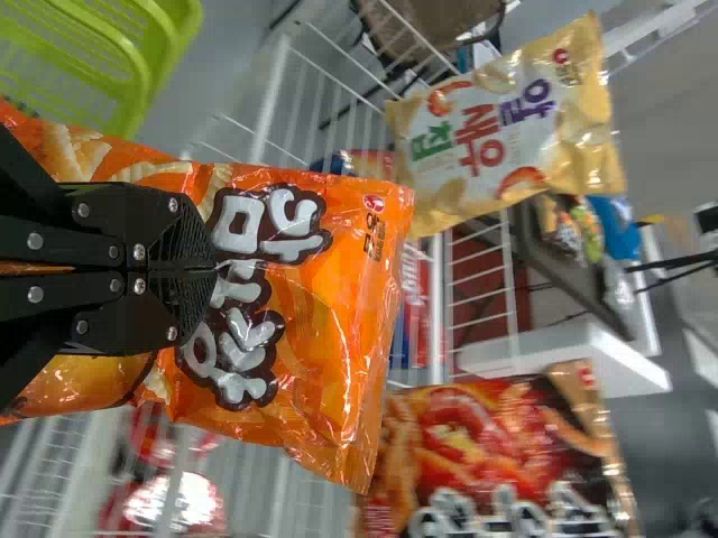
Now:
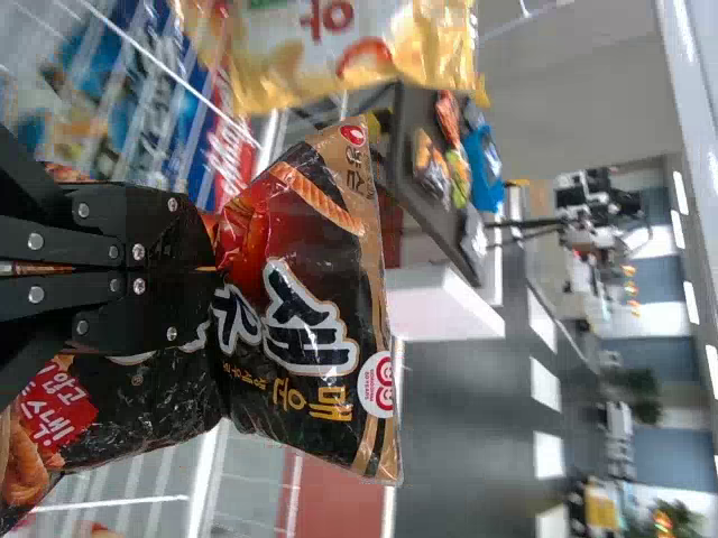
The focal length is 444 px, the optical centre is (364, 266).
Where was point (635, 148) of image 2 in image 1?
out of view
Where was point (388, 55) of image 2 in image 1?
[541, 175]
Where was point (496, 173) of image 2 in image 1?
[627, 217]
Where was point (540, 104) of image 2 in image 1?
[662, 140]
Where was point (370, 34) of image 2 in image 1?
[523, 164]
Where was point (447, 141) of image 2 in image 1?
[569, 199]
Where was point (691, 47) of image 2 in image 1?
out of view
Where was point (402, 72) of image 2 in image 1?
[554, 186]
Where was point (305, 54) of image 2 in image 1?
[467, 186]
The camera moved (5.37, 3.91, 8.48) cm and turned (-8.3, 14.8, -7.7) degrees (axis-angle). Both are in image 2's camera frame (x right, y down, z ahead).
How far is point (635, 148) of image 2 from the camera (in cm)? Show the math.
Match in image 1: out of view, so can't triangulate
Depth by eye ≈ 196.8 cm
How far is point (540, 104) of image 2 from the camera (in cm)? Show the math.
Match in image 1: (662, 140)
Lens distortion: small
With the camera's turn undone = (662, 140) rotated by (8.3, -14.8, 7.7) degrees = (543, 120)
Shift in y = 120 - 104 = 16 px
Pixels from centre = 120 - 266 = -146 px
Depth = (focal length · move down - pixels from centre · move ahead) / shift = (444 · 3.91 - (-146) · 8.48) / 16 = (1736.04 - (-1238.08)) / 16 = 2974.12 / 16 = 185.9 cm
